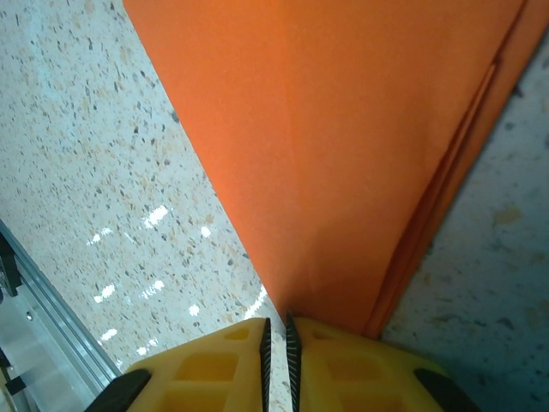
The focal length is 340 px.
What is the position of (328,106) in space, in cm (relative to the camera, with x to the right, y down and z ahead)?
(0.9, -1.9, 6.1)

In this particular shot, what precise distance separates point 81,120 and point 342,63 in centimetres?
11.7

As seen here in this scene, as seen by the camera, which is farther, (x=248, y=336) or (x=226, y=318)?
(x=226, y=318)

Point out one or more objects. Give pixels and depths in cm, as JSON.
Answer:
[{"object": "tabletop", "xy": [87, 172], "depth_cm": 14.6}, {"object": "paper", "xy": [343, 129], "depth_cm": 6.0}]

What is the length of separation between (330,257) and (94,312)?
0.633ft

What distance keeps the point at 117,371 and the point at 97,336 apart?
1.07 inches

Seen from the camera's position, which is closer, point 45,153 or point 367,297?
point 367,297

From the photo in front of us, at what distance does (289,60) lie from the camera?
0.063 metres

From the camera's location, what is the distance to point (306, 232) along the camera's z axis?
0.074m

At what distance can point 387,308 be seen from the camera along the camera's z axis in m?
0.070

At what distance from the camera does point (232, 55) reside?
0.235 feet

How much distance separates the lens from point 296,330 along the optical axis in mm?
80

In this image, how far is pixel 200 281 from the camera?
11.6cm

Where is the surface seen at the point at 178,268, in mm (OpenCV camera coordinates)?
(-35, 21, 122)

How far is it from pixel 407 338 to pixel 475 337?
0.044 ft

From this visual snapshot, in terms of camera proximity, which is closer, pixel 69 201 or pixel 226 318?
pixel 226 318

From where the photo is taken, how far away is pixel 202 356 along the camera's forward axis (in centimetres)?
7.0

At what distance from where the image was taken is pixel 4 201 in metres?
0.262
